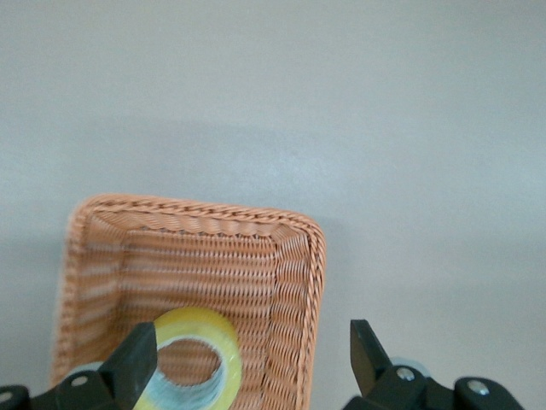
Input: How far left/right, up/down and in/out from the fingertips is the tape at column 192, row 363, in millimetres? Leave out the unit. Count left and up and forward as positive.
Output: 80, -139, 191
